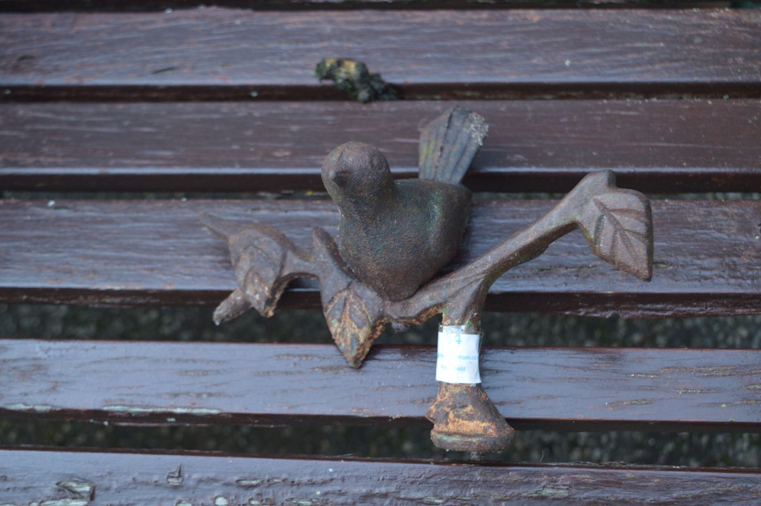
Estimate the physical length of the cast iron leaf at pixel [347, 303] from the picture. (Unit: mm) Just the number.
64
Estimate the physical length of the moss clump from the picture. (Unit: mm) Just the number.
45
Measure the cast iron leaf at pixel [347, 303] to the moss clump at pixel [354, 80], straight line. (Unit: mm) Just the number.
125
